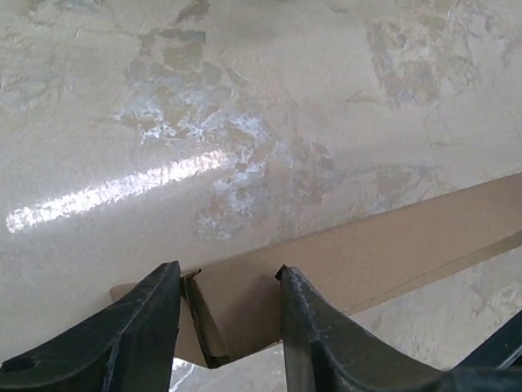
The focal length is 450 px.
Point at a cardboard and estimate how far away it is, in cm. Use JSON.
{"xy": [369, 261], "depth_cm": 17.8}
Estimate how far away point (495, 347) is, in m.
0.401
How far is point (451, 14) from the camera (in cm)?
45.3
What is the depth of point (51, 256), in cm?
24.6
